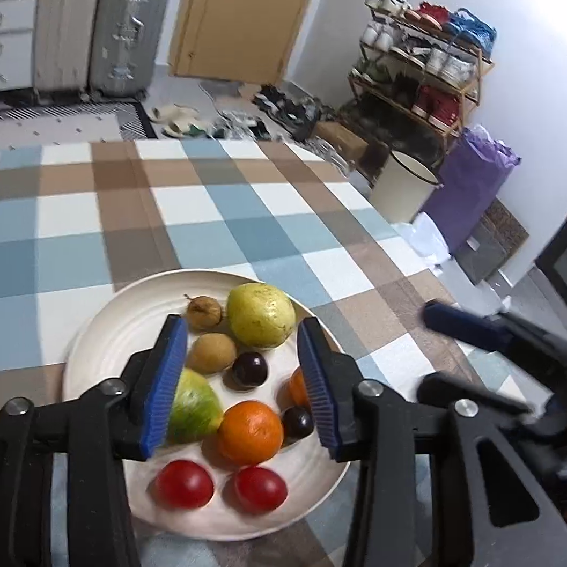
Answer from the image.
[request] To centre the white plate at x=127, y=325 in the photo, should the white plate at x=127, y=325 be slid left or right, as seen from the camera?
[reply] Right.
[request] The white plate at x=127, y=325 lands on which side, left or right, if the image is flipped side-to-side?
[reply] Right.
